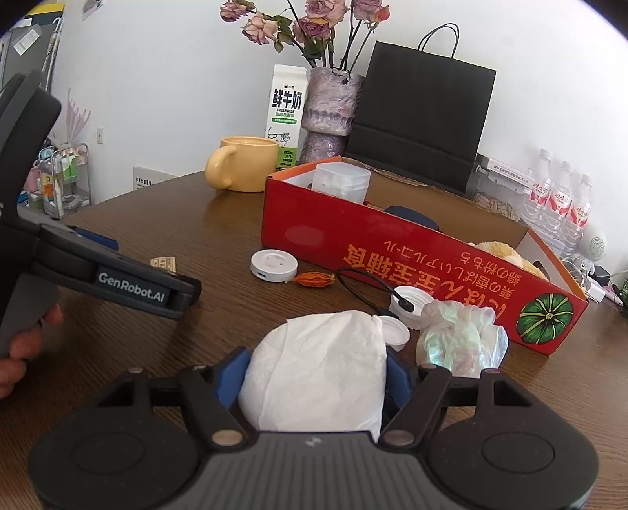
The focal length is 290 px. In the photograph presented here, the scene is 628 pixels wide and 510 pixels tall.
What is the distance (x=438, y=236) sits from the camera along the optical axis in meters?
0.214

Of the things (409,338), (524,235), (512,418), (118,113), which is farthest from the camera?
(118,113)

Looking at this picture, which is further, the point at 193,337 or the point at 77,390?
the point at 193,337

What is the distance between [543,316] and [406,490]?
253 millimetres

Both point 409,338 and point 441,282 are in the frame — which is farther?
point 441,282

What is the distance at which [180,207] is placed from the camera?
34.3 cm

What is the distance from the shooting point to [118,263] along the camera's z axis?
10.7cm

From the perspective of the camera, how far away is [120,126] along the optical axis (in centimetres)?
97.4

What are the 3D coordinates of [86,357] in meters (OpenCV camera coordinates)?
(-0.144, 0.047, 0.138)

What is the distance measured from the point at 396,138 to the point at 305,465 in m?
0.585

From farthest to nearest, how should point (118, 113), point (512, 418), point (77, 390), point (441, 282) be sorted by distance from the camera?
point (118, 113) → point (441, 282) → point (77, 390) → point (512, 418)

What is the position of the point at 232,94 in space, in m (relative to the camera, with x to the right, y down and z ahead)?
(-0.245, -0.565, 0.715)

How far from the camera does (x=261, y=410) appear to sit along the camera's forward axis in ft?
0.353

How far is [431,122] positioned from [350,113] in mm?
171

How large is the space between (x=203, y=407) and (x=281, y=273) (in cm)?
17.6

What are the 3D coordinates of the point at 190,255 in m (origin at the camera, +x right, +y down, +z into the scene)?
(-0.115, -0.026, 0.253)

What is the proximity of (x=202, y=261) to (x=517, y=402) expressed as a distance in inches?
9.84

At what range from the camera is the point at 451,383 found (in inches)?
3.38

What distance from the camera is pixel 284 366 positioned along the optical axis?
0.122 m

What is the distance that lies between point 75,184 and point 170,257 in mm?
1835

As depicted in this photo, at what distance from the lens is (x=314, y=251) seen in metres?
0.267

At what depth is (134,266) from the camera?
0.113m

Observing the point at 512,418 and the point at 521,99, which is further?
the point at 521,99
